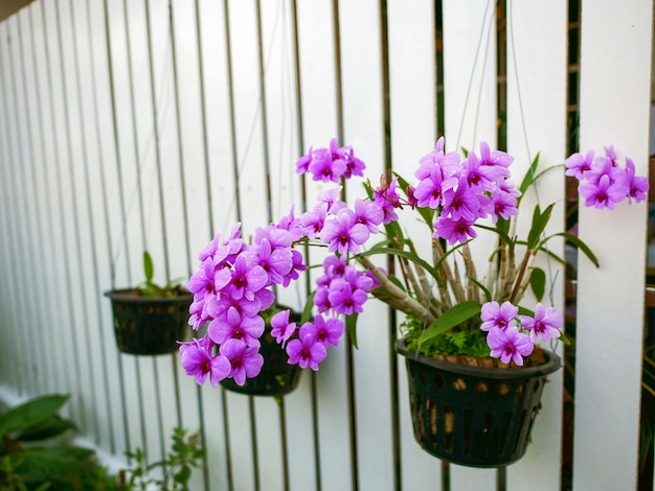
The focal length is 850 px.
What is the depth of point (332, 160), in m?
1.18
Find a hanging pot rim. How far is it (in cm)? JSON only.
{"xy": [486, 371], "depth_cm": 102.8}
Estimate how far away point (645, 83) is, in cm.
106.1
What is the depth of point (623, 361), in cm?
110.9
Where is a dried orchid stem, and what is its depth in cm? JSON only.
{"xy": [398, 294], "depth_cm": 112.1}
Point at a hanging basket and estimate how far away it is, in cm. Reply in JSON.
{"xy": [473, 408], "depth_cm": 105.7}
